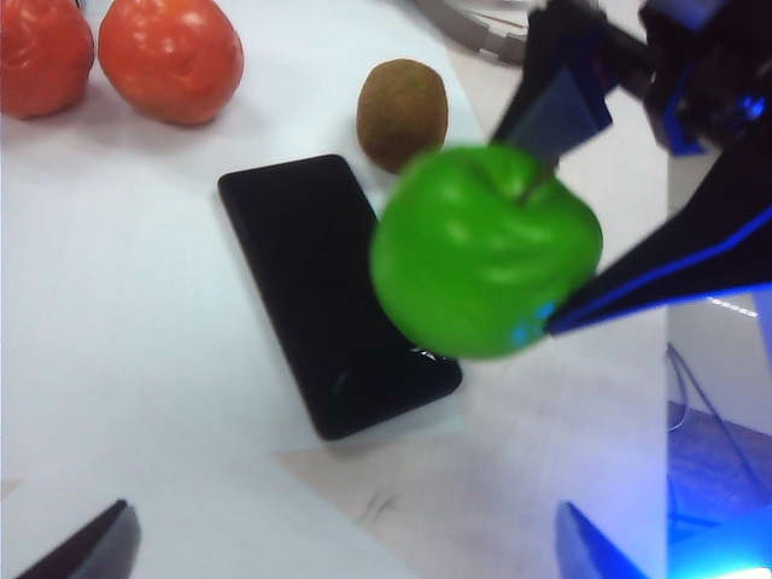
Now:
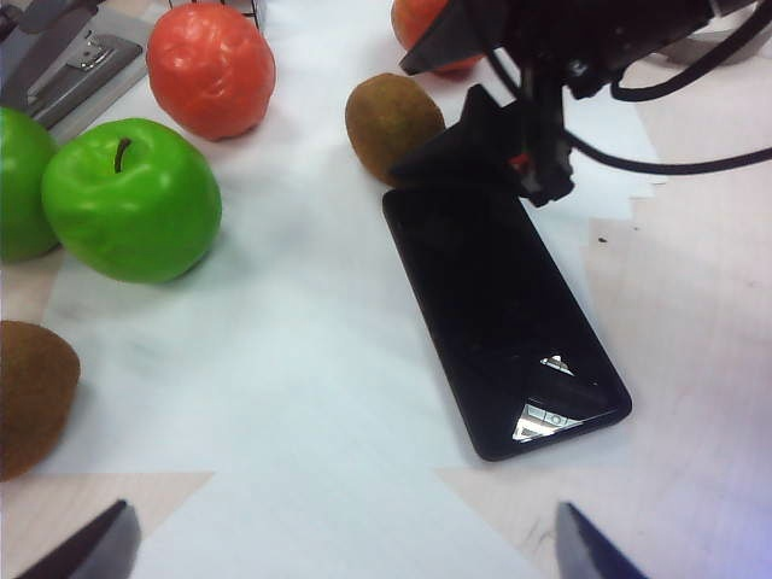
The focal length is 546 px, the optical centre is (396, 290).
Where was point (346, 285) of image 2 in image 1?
[176, 270]
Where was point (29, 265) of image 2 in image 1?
out of view
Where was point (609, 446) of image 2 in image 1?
[445, 415]
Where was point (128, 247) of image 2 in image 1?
out of view
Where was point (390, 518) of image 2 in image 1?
[224, 509]
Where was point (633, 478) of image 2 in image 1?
[467, 442]
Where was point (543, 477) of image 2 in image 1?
[383, 450]
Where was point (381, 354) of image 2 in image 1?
[216, 340]
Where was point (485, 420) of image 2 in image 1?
[324, 399]
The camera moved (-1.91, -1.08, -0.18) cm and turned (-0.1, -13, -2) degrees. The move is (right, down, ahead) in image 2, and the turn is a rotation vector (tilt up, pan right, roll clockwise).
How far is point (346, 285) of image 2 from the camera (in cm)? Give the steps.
Same point in image 1: (176, 270)
Lens distortion: small
With the camera's turn undone = (176, 270) rotated by (0.1, 13, 2) degrees = (311, 265)
Parallax in x = 311 - 346 = -35 px
Pixels from centre = 311 - 396 = -85 px
Depth = (focal length * move right - pixels from centre * move ahead) / parallax = (546 * (-1.91) - (-85) * (-0.18)) / (-35) = (-1042.86 - 15.3) / (-35) = -1058.16 / (-35) = 30.2 cm
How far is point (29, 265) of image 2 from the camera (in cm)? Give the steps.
Same point in image 1: out of view, so can't triangulate
Depth by eye ≈ 30.8 cm
